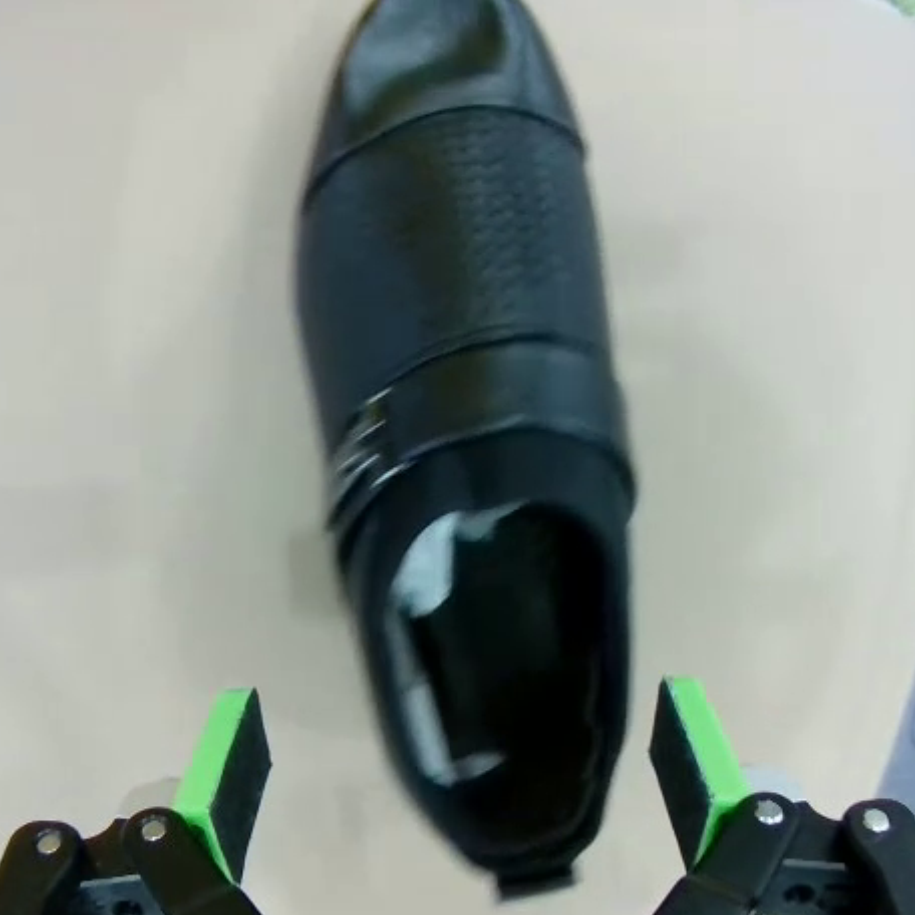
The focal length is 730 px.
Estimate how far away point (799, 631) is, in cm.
27.4
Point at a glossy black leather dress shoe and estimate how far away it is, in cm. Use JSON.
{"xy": [452, 295], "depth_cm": 16.9}
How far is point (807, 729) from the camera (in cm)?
28.6
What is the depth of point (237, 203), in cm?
22.2
